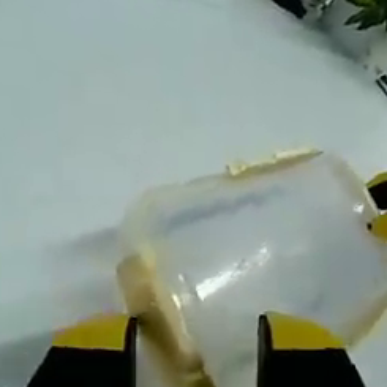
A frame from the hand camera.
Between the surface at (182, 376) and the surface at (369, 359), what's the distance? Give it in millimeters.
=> 237 mm
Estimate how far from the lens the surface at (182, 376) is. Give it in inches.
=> 4.2 in
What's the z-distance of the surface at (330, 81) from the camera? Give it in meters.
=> 0.472 m
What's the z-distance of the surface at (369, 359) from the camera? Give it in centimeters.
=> 25.1 cm
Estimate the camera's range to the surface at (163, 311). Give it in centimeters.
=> 11.1 cm
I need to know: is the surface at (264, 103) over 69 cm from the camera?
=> nope
